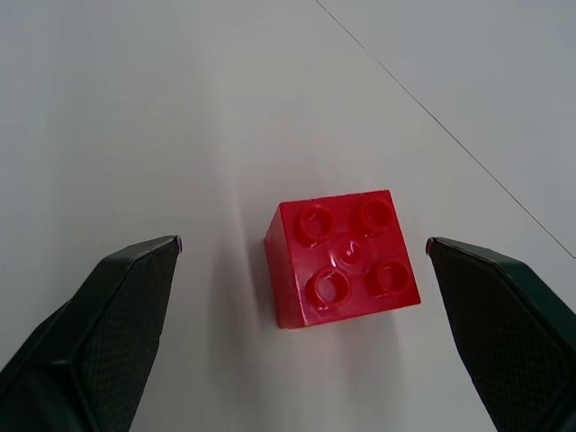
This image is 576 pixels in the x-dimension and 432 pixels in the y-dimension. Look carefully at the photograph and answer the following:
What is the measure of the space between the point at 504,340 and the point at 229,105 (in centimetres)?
12.3

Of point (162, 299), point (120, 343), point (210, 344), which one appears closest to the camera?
point (120, 343)

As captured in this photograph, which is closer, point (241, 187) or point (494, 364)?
point (494, 364)

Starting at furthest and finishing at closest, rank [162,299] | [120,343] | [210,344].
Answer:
[210,344]
[162,299]
[120,343]

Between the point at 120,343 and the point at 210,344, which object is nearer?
the point at 120,343

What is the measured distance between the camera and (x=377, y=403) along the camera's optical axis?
11.5 centimetres

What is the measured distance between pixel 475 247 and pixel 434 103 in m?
0.111

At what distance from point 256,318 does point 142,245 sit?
4.7cm

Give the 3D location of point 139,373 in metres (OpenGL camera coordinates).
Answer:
(-0.030, -0.033, -0.073)

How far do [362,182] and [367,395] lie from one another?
7.9cm

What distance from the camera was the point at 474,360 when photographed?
0.078m

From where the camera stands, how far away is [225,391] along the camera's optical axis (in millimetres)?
107

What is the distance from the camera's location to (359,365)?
0.118 metres

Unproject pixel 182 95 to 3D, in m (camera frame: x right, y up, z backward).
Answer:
(-0.040, 0.048, -0.143)

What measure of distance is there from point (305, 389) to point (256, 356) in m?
0.019

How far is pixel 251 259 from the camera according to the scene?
12.3cm

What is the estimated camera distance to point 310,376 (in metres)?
0.114

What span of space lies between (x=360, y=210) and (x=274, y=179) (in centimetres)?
4.7

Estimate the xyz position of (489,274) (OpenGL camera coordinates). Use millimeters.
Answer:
(42, -12, -72)

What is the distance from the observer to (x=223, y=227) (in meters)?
0.126

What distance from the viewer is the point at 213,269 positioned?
11.9 cm

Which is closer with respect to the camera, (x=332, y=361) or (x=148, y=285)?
(x=148, y=285)

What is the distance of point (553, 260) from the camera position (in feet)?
0.508
